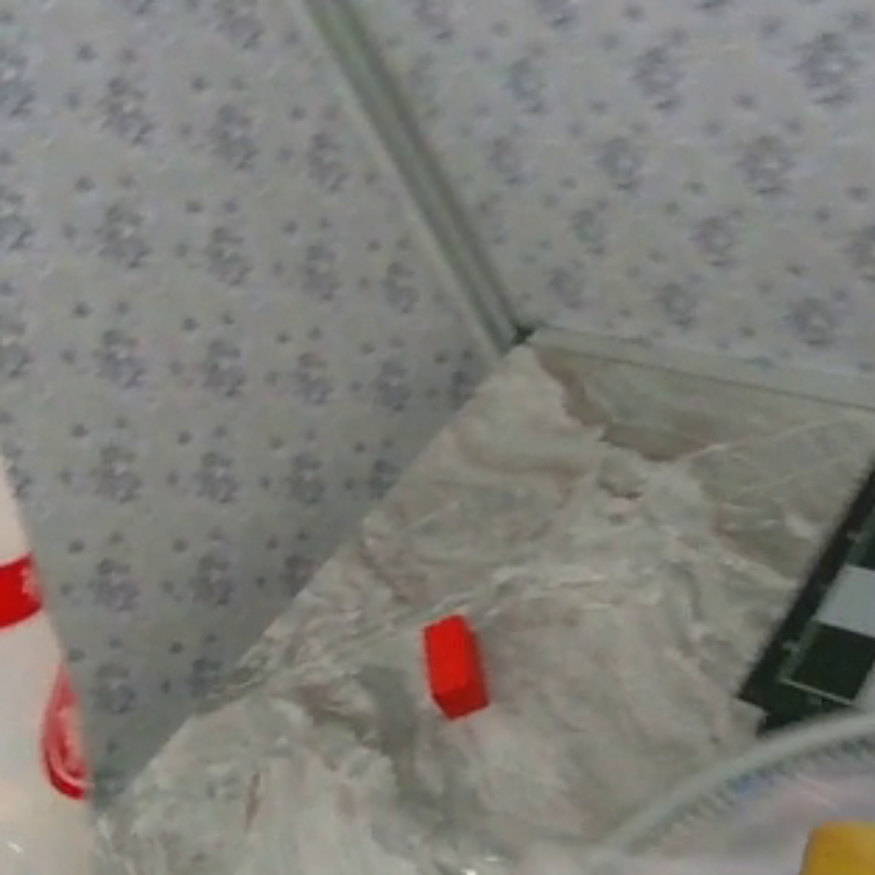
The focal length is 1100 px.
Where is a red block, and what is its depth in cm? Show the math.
Pixel: (451, 666)
Edge pixels: (440, 619), (465, 717)
Apparent size = √((465 − 440)² + (717 − 619)²) = 101 px
Actual size ≈ 6.6 cm
Distance from the camera = focal length × actual size / apparent size = 1100 × 6.6 / 101 = 71.9 cm
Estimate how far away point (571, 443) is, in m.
0.841
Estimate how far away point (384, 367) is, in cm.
95.2
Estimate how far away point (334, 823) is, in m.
0.698
